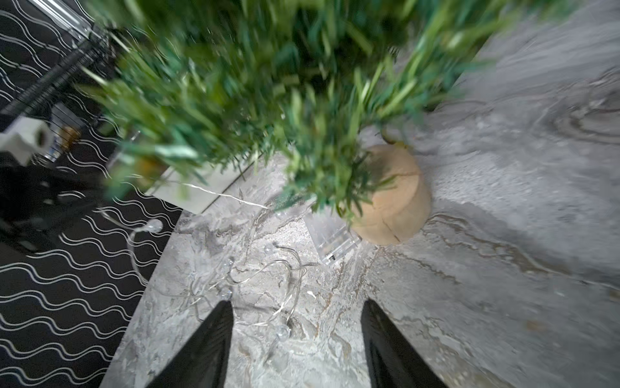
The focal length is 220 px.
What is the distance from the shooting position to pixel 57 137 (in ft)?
1.406

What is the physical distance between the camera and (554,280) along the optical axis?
0.156 m

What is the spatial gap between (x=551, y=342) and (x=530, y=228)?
0.076m

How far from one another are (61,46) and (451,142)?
0.900 m

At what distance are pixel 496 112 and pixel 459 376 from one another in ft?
0.792

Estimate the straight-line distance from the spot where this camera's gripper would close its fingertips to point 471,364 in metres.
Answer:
0.158

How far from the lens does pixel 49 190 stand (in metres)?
0.249

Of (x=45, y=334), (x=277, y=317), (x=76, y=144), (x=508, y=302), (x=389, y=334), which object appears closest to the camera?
(x=389, y=334)

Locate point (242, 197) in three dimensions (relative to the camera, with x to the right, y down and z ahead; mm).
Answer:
(-133, 14, 490)

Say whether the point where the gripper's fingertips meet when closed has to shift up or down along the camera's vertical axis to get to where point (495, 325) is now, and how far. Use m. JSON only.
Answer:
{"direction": "down", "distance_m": 0.044}

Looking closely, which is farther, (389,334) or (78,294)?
(78,294)

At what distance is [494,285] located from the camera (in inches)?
6.81

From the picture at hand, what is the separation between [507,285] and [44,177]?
46.5 centimetres

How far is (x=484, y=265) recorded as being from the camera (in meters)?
0.182

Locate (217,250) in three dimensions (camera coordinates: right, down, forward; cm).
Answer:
(-17.2, 11.4, 44.5)

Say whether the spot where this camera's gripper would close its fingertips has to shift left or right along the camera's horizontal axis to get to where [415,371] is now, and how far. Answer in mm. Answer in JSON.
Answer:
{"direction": "right", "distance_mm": 30}

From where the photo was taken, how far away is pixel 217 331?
7.9 cm

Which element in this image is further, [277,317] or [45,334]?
[45,334]

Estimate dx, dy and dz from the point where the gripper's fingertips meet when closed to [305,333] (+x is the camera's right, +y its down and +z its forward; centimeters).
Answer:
(0.5, 10.2, 15.3)

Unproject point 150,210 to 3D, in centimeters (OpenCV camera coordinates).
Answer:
(-45.3, 5.7, 65.2)

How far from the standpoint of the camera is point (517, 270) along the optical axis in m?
0.169

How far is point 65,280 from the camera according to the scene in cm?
49.9

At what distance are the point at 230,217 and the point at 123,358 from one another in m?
0.358

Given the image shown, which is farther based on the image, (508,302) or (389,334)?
(508,302)

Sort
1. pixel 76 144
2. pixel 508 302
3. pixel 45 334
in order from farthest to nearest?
pixel 76 144
pixel 45 334
pixel 508 302

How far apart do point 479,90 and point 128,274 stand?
2.707 ft

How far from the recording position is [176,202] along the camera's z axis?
52.4 centimetres
